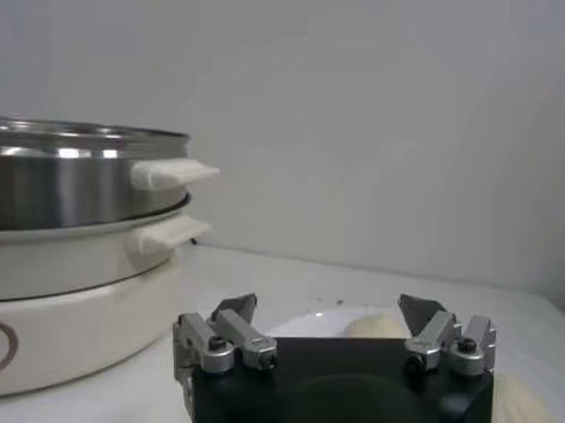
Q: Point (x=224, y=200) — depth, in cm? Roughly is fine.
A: 72 centimetres.
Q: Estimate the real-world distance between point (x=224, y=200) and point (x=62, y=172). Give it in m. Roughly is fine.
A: 0.43 metres.
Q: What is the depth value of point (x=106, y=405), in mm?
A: 329 millimetres.
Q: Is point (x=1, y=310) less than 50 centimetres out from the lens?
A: Yep.
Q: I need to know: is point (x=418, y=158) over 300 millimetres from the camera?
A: Yep.
